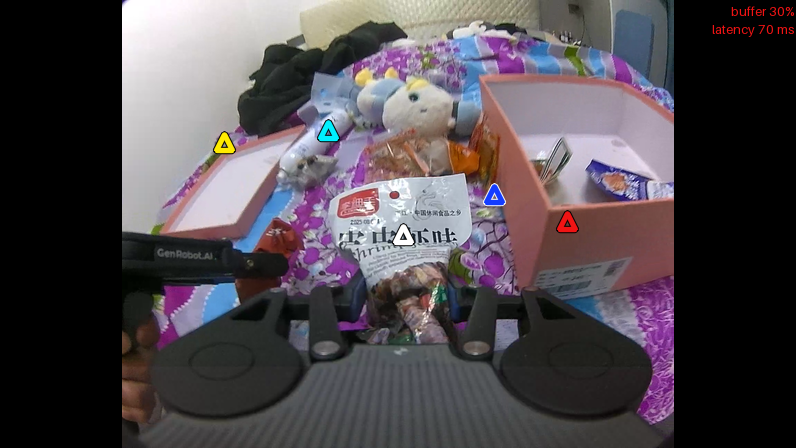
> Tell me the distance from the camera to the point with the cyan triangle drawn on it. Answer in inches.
20.0 inches
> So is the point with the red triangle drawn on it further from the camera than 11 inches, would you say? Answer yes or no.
no
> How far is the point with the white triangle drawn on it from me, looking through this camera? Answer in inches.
6.2 inches
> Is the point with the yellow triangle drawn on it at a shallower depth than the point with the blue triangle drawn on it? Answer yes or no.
no
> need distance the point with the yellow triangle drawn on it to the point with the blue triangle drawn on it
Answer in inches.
36.0 inches
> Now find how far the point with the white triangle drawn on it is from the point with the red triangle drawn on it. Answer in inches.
4.0 inches
